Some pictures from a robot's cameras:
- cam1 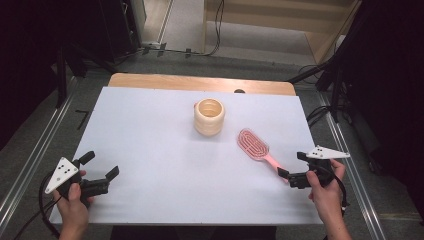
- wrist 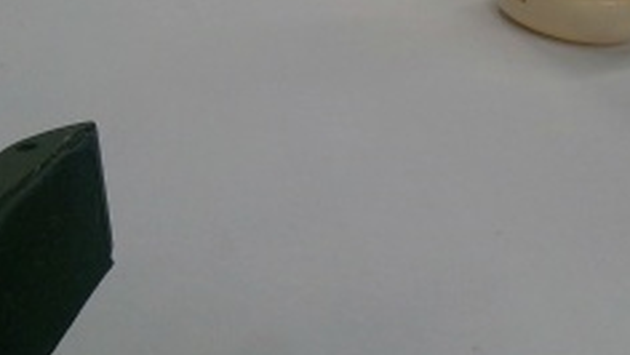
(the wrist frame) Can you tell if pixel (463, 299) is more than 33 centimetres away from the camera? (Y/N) N
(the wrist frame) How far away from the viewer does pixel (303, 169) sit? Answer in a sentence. I'd say 22.9 centimetres.
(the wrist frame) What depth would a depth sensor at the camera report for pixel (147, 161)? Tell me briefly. 22.5 centimetres, roughly.
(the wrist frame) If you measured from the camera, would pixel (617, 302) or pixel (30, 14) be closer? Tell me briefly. Pixel (617, 302), by the look of it.
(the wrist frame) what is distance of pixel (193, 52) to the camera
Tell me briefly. About 30.4 centimetres.
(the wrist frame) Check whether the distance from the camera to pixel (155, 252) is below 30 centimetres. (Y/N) Y
